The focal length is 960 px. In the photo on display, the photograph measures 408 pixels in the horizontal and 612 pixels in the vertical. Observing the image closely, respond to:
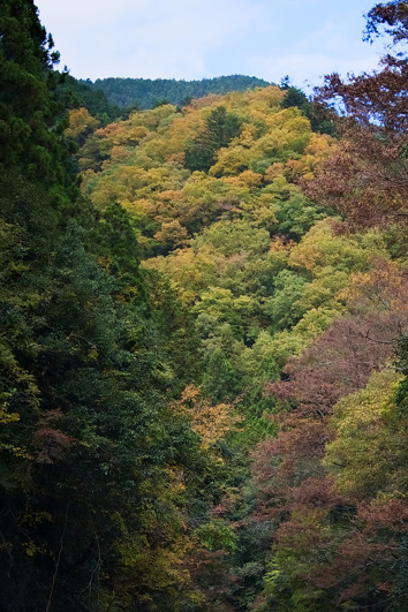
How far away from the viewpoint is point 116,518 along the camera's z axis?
1721 centimetres

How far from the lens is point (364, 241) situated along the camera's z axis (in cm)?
4155

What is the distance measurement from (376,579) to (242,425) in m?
17.5

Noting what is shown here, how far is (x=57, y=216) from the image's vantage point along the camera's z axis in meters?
19.2

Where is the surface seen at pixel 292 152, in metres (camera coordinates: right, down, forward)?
(5.55, -9.65, 60.10)

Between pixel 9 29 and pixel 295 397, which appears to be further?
pixel 295 397

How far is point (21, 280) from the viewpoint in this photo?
16.8 metres

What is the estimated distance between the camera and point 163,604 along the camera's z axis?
21118 mm

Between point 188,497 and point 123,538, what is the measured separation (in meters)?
3.70

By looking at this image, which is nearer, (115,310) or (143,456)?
(143,456)

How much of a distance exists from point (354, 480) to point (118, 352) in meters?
8.63

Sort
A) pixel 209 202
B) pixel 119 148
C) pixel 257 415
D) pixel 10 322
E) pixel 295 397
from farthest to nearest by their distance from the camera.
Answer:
1. pixel 119 148
2. pixel 209 202
3. pixel 257 415
4. pixel 295 397
5. pixel 10 322

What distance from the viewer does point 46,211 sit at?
18542mm

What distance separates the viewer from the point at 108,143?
7089 cm

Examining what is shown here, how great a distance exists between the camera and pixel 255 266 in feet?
166

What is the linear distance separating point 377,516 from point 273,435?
1700cm

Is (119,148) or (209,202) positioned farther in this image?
(119,148)

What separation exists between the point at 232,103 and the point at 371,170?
58.6 m

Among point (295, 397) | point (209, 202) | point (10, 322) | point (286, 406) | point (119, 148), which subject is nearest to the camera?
point (10, 322)

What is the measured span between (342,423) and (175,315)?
9.11 metres

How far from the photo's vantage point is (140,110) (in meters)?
79.8

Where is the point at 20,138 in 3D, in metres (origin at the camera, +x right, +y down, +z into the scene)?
(-3.67, -3.35, 19.58)

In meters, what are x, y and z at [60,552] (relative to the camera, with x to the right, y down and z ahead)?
(-2.53, 4.37, 17.27)
